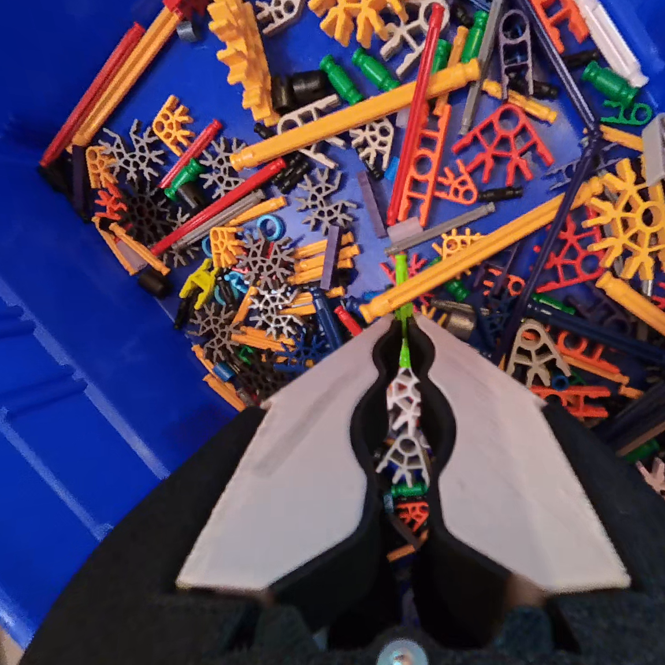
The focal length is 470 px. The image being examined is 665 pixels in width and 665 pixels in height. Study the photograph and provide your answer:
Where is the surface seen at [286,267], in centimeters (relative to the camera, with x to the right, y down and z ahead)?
(-1.5, -2.3, 17.8)

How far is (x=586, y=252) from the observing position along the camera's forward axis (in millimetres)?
142

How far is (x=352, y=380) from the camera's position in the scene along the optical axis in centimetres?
10.4

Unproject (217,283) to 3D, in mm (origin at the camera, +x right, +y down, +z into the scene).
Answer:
(-42, -18, 191)

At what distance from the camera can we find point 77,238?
197mm

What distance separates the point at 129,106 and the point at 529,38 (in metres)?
0.142

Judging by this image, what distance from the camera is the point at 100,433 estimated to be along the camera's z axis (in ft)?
0.507

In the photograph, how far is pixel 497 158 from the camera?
0.502 feet

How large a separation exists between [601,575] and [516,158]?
0.417 ft

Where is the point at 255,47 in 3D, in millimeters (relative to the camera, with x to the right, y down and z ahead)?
(-23, -92, 167)

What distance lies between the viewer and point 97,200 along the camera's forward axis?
204mm

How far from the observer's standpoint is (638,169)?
0.442 feet

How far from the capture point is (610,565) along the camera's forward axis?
5.7 cm

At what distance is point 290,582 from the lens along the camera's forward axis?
63mm
